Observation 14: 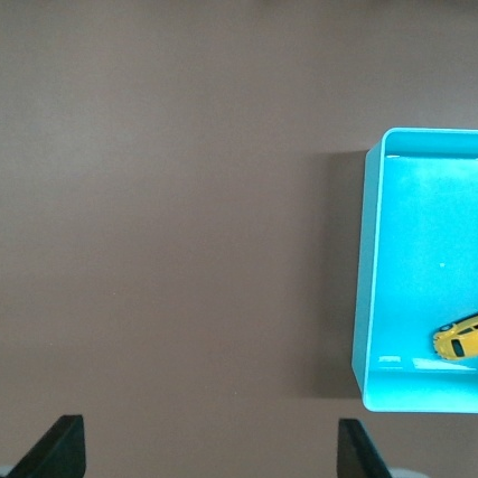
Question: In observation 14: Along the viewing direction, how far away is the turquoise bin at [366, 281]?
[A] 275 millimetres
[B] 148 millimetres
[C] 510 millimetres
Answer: C

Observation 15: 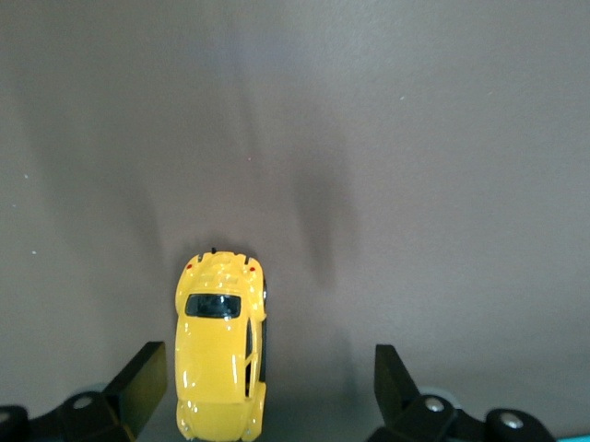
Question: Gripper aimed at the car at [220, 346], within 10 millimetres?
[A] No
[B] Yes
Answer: A

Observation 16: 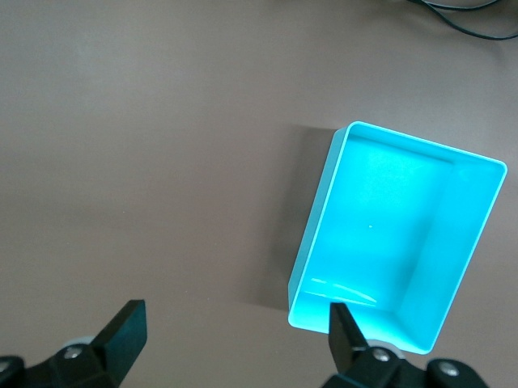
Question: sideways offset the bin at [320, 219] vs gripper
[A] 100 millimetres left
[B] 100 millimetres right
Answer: B

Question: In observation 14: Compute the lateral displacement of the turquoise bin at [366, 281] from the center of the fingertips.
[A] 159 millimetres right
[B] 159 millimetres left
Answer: A

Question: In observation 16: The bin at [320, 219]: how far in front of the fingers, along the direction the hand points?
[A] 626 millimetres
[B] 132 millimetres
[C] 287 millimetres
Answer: C

